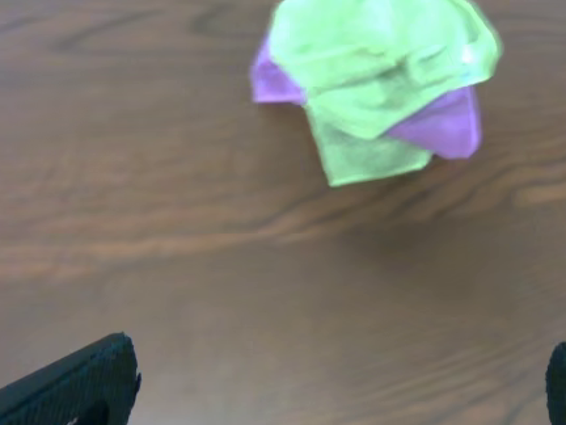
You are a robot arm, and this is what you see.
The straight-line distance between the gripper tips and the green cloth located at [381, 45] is 320 mm.
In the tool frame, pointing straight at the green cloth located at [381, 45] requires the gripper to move up.
